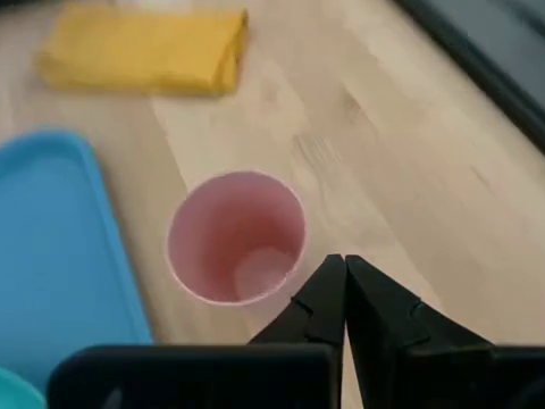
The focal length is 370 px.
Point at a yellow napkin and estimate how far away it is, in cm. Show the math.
Location: (145, 51)
Endpoints: (41, 46), (242, 53)
Size in pixels = sqrt((242 - 41)^2 + (53 - 46)^2) = 201 px
True size ≈ 23.3 cm
Distance from the camera = focal length * true size / size in pixels = 370 * 23.3 / 201 = 42.9 cm
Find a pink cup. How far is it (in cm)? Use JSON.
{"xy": [237, 238], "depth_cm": 26.6}
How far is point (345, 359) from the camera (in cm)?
26.7
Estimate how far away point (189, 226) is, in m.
0.217
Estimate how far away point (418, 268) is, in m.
0.293
